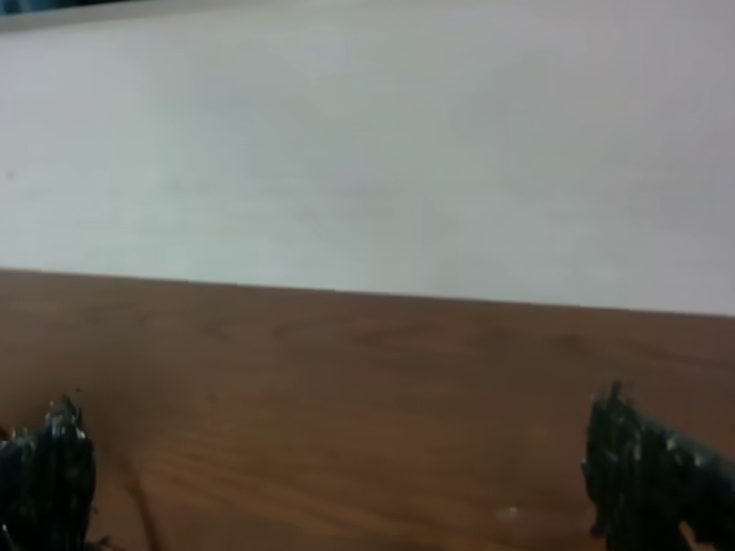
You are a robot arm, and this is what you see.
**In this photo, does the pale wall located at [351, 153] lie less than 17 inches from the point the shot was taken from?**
no

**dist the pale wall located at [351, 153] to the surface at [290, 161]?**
approx. 3.1 inches

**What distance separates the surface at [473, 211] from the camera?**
approx. 23.5 inches

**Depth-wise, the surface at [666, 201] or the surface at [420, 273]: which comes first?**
the surface at [666, 201]

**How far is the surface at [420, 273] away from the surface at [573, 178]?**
approx. 8.2 inches

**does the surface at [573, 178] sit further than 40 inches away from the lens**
no

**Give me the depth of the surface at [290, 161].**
approx. 23.9 inches

